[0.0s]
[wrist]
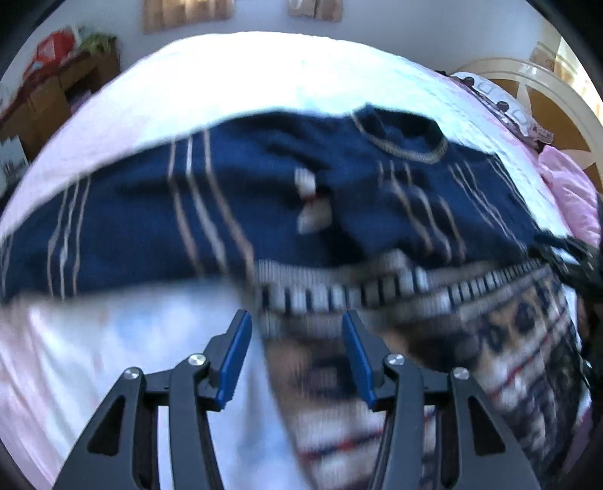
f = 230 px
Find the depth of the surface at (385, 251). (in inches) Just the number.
5.3

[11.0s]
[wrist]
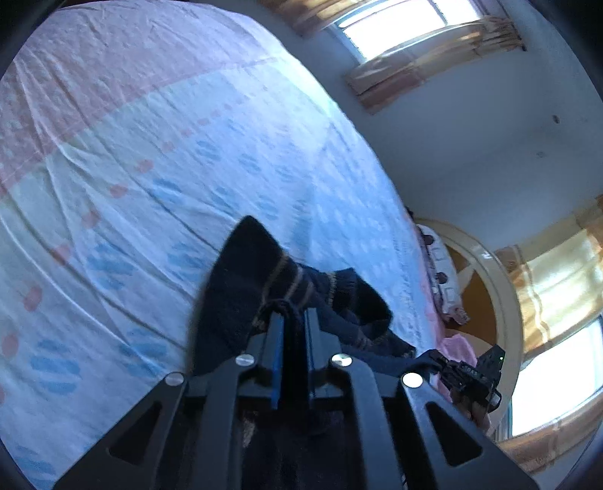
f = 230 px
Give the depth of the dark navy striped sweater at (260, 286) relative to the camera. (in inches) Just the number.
6.1

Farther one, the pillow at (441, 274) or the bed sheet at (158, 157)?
pillow

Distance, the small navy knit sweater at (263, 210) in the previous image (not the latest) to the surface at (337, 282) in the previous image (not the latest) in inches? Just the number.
2.7

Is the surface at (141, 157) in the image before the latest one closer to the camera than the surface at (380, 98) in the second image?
yes

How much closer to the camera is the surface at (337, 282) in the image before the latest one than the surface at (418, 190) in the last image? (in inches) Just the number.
72.5

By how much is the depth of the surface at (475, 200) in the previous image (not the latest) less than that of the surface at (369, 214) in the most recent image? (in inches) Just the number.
14.4

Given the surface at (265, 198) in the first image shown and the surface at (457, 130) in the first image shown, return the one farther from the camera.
surface at (457, 130) in the first image shown

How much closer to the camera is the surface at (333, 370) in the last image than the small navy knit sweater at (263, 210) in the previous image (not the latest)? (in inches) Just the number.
3.2

